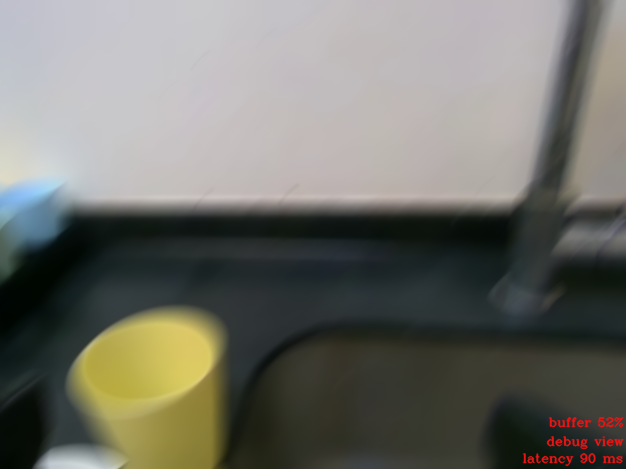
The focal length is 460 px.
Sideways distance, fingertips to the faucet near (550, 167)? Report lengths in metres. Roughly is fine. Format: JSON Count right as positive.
{"right_m": 0.21}
